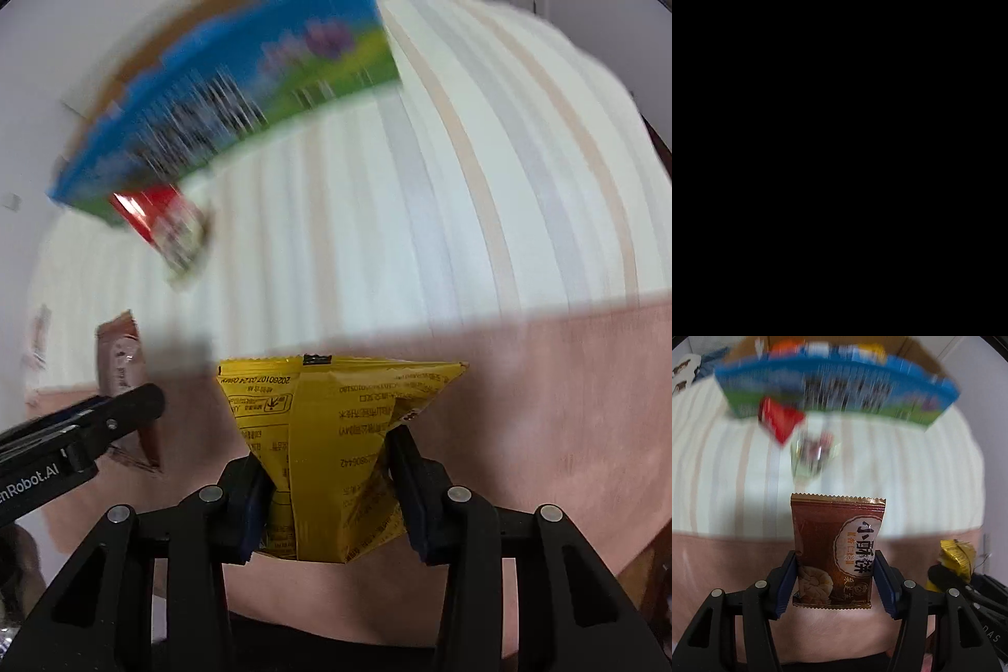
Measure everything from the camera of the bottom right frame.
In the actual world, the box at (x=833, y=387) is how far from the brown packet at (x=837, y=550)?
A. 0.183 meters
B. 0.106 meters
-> A. 0.183 meters
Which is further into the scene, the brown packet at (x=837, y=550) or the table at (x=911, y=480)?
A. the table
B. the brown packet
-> A. the table
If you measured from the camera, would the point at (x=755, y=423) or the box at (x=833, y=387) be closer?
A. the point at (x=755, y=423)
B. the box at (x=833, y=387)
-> B. the box at (x=833, y=387)
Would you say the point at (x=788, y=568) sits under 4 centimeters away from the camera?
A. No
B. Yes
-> A. No
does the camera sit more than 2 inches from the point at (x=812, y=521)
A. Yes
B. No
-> A. Yes
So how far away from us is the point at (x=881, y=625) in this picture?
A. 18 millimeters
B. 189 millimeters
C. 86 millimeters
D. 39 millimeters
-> B. 189 millimeters
